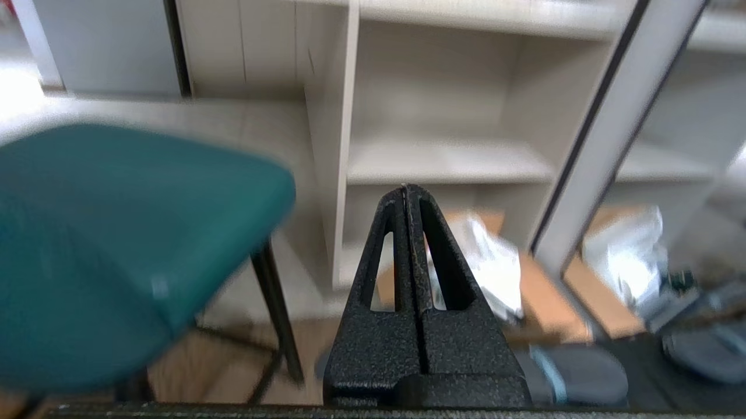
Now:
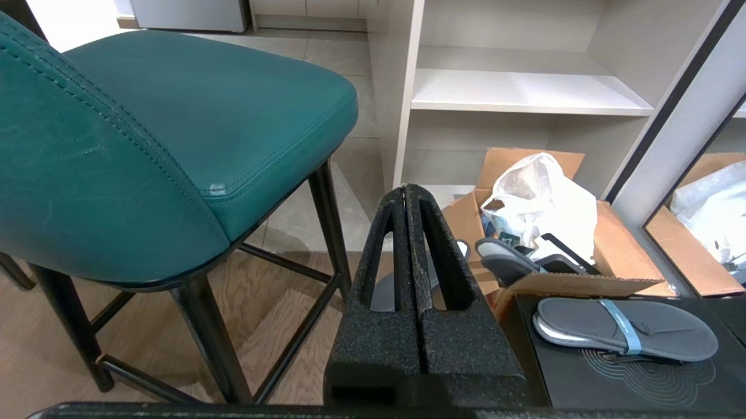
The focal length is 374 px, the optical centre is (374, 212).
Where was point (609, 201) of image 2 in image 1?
[532, 255]
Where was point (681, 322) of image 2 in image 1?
[596, 365]
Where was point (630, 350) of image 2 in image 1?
[558, 399]
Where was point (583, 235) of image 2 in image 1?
[510, 288]
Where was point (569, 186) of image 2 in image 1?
[494, 243]
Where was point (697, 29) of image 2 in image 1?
[578, 111]
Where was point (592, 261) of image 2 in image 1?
[520, 312]
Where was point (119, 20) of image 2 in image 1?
[43, 86]
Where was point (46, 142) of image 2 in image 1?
out of view
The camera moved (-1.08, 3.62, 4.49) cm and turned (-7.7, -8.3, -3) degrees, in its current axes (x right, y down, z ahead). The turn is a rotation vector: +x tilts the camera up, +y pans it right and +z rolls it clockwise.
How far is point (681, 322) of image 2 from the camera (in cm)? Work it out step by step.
Match in image 1: (596, 365)
Lens distortion: small
With the camera's turn undone = (596, 365) rotated by (7.7, 8.3, 3) degrees = (655, 334)
Disparity in x = 655 - 681 = -26 px
Pixels from centre = 655 - 374 = 281 px
Depth = (focal length * move right - pixels from centre * move ahead) / disparity = (374 * (-1.08) - 281 * 4.49) / (-26) = (-403.92 - 1261.69) / (-26) = -1665.61 / (-26) = 64.1 cm
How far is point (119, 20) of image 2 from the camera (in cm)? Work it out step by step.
Match in image 1: (43, 86)
Lens distortion: small
With the camera's turn undone = (43, 86) rotated by (7.7, 8.3, 3) degrees = (122, 29)
Disparity in y = 29 - 20 = 9 px, too small to triangulate
Depth by eye ≈ 227.2 cm
